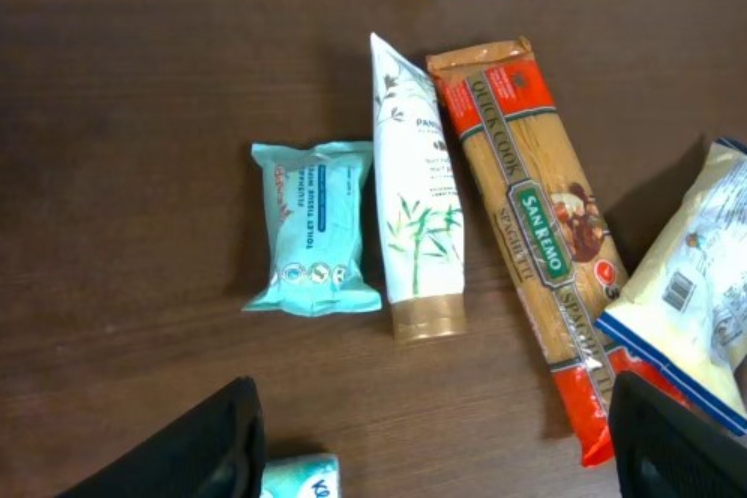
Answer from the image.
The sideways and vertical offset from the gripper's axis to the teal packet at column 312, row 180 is 3.3 inches left and 1.6 inches down.
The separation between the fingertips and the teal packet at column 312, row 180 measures 9.8 inches.
